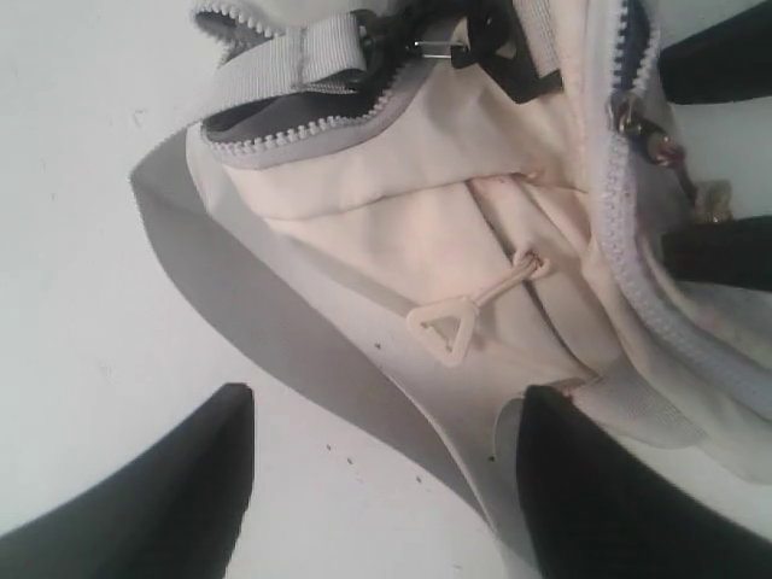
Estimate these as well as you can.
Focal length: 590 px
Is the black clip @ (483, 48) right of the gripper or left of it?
right
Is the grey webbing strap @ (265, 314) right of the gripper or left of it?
left
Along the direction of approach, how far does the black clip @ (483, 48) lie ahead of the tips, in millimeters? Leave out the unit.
105
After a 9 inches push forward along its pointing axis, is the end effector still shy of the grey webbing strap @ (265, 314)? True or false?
False
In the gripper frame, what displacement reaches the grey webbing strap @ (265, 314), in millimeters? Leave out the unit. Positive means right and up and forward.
[-52, -38, 129]
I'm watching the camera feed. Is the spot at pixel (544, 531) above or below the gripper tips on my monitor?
Below
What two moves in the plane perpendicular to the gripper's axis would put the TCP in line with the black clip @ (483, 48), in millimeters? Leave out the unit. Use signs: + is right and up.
[30, 69]
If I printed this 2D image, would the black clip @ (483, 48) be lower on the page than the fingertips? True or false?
False
